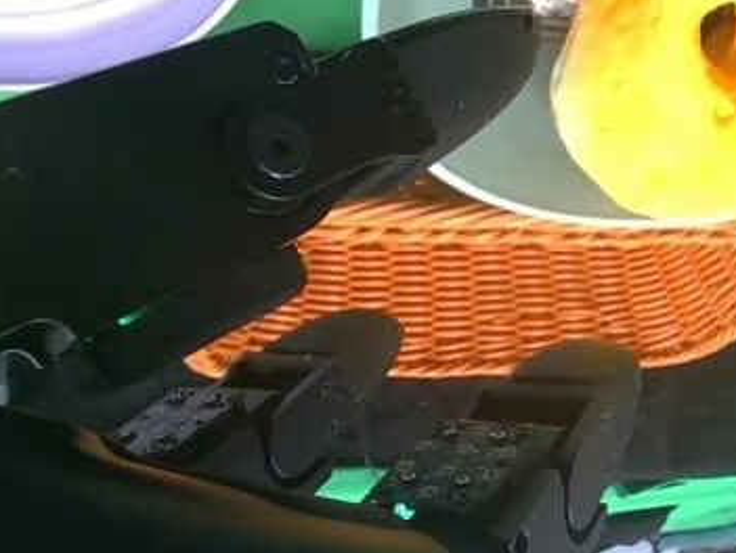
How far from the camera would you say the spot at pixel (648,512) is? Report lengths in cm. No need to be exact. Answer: Approximately 108 centimetres
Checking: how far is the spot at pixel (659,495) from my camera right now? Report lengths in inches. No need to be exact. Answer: Approximately 37 inches
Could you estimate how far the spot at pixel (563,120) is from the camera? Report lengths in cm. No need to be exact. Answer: Approximately 22 centimetres
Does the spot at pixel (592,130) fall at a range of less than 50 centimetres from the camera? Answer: Yes
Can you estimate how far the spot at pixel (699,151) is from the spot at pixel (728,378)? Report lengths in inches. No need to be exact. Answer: Approximately 31 inches
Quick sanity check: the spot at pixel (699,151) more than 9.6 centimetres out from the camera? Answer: Yes
